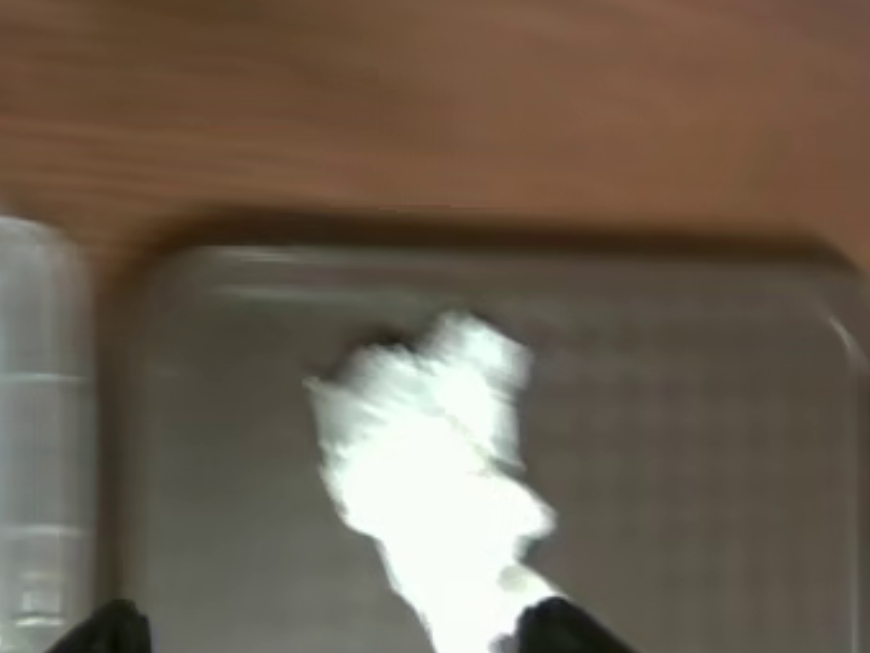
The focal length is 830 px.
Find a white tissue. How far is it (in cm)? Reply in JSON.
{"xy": [415, 408], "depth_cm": 27.0}
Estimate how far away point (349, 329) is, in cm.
27.0
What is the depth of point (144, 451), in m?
0.256
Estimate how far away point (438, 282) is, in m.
0.277
